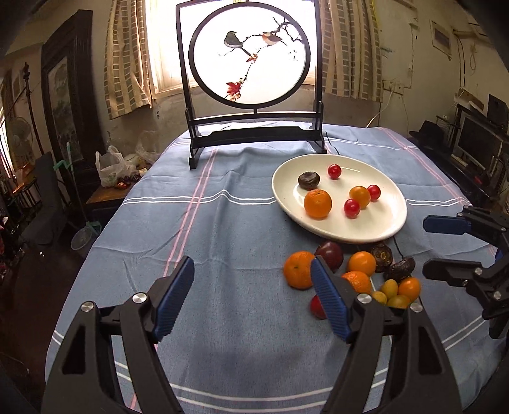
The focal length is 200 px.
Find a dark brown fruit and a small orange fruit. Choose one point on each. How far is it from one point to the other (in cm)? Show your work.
Dark brown fruit: at (309, 180), depth ≈ 35.0 cm
Small orange fruit: at (359, 196), depth ≈ 29.8 cm
Difference across the image ≈ 8.5 cm
Depth difference = 35.0 − 29.8 = 5.2 cm
Straight-line distance = √(difference across the image² + depth difference²) = √(8.5² + 5.2²) = 10.0 cm
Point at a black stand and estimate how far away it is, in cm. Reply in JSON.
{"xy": [251, 57], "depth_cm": 36.9}
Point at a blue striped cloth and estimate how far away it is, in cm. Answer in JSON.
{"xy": [207, 229], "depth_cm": 30.0}
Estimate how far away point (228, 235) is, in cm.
28.7
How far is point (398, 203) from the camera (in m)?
0.287
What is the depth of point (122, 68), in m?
0.718
